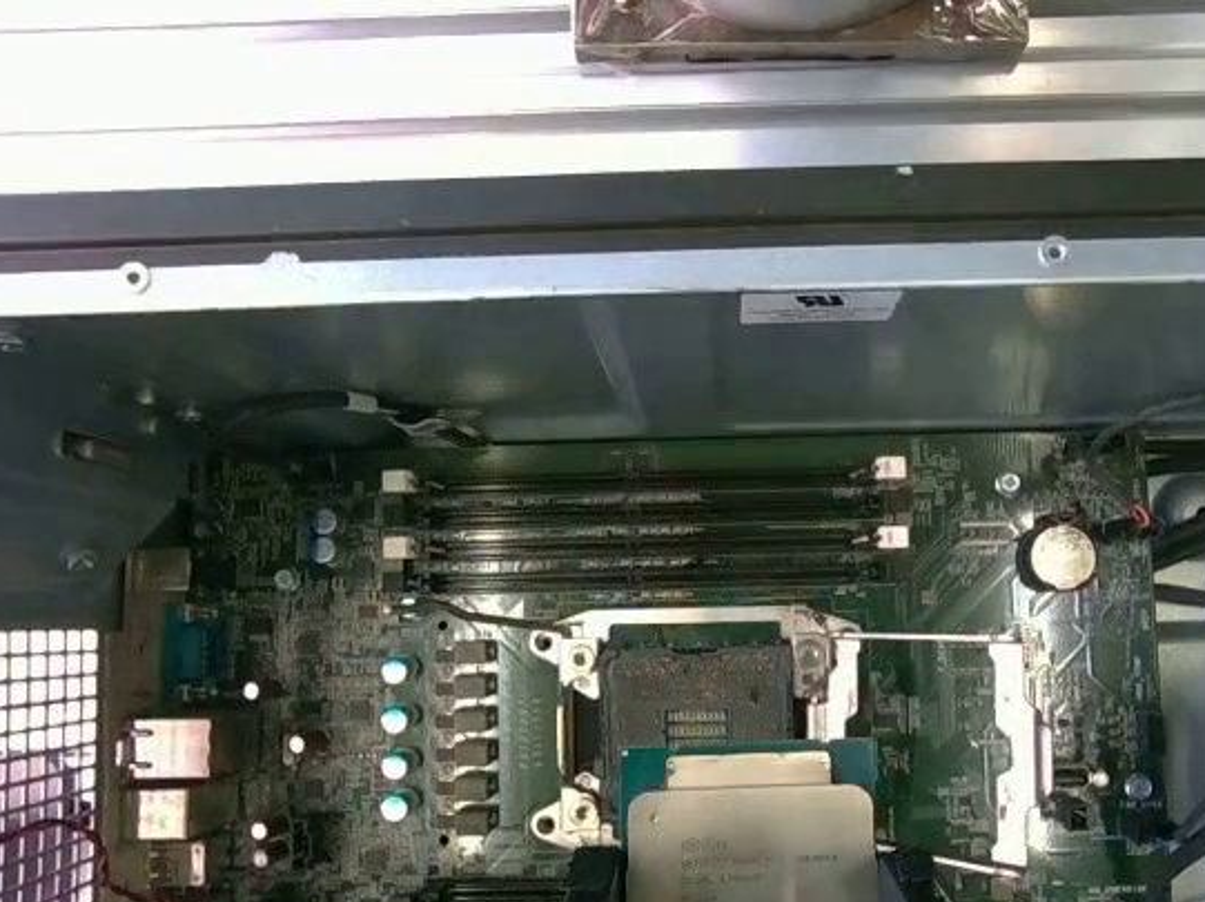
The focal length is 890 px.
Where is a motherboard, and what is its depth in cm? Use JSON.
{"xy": [370, 767], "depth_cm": 27.4}
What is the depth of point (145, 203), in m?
0.133
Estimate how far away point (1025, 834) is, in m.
0.222
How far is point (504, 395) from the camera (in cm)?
23.6
